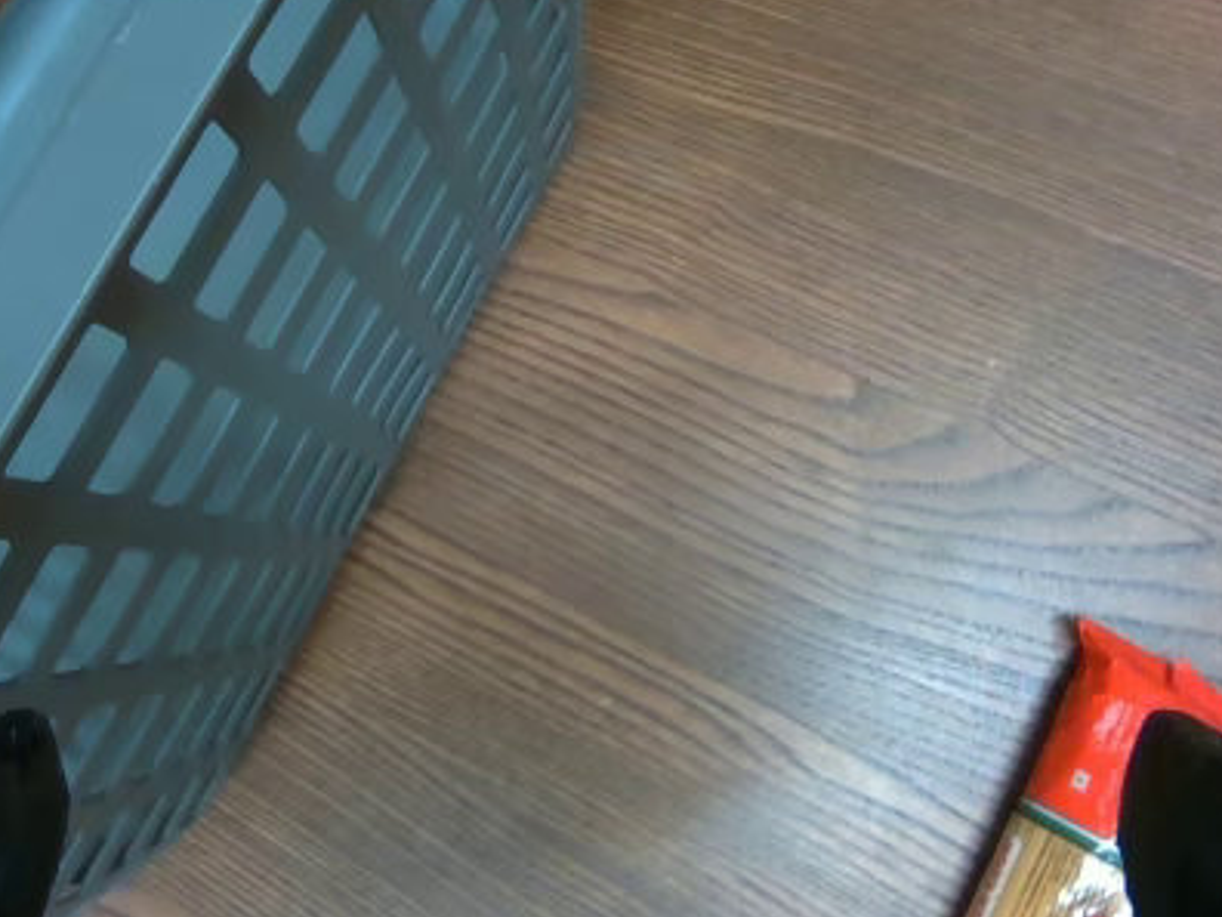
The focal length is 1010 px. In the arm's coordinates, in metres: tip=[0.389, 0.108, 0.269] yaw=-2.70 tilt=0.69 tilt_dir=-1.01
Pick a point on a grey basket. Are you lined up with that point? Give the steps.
Grey basket: at (69, 177)
Going straight down, the gripper lands at: (647, 681)
Error right in the image ≈ -0.060 m
Error up in the image ≈ 0.064 m
Image right, in the arm's axes = (cos(yaw), sin(yaw)) = (cos(-2.70), sin(-2.70)) = (-0.904, -0.427)
Image up, in the arm's axes = (-sin(yaw), cos(yaw)) = (0.427, -0.904)
Move = error right × image right + error up × image up = -0.060 × (-0.904, -0.427) + 0.064 × (0.427, -0.904) = (0.082, -0.032) m
Goal = tip + move = (0.389, 0.108) + (0.082, -0.032) = (0.471, 0.076) m
Distance to move = √(0.082² + (-0.032)²) = 0.088 m
Lined up (within 0.02 m)? 0.088 ≥ 0.02, so no
